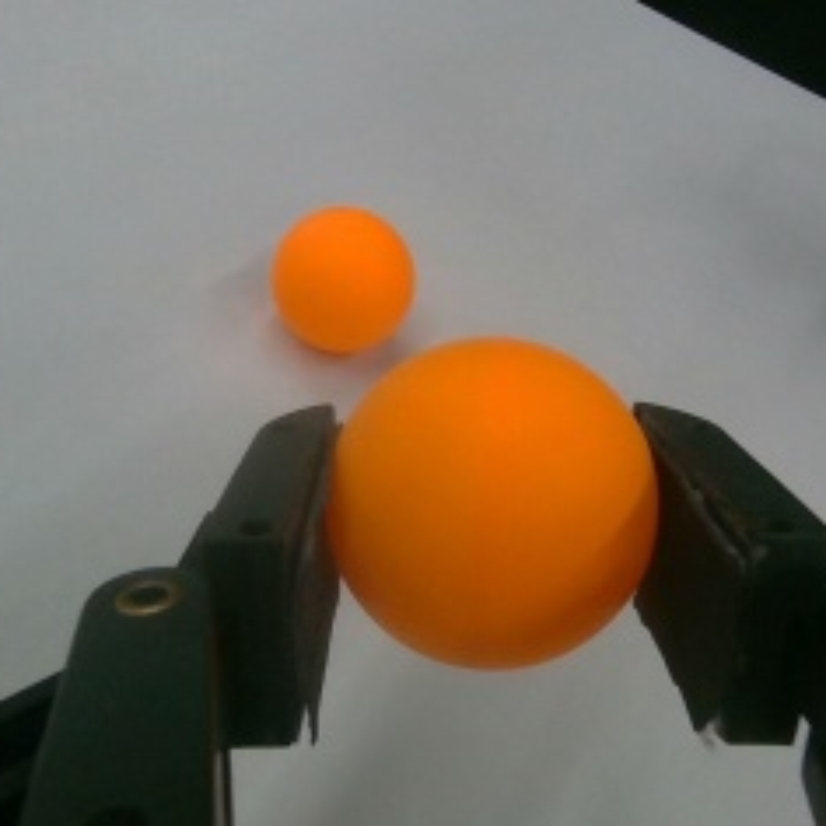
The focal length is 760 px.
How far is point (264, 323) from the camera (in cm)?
22.4
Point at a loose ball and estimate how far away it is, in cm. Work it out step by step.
Pixel: (344, 278)
Edges: (343, 208), (343, 355)
Size in pixels = 355 - 208 = 147 px
True size ≈ 3.9 cm
Distance = focal length · true size / size in pixels = 760 · 3.9 / 147 = 20.2 cm
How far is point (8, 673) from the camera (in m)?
0.148
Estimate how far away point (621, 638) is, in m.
0.187
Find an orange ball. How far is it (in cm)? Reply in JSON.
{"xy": [491, 505], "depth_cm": 6.8}
